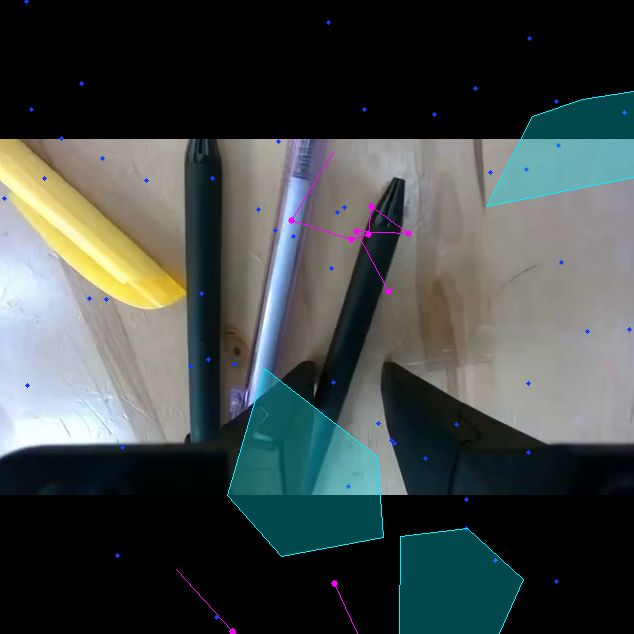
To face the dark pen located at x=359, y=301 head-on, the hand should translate 2 millimeters to the right and 28 millimeters up.
